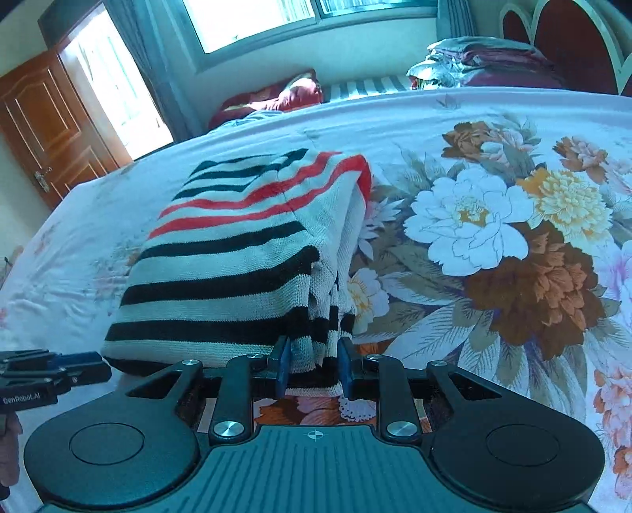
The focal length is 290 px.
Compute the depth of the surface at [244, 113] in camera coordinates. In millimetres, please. 1307 mm
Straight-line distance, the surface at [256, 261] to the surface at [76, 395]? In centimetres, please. 25.4 cm
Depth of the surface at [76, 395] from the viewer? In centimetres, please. 21.4 cm
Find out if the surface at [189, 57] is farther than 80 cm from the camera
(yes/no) yes
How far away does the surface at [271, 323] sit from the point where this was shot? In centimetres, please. 18.0 cm
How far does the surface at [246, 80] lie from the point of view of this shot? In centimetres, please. 156.4 cm
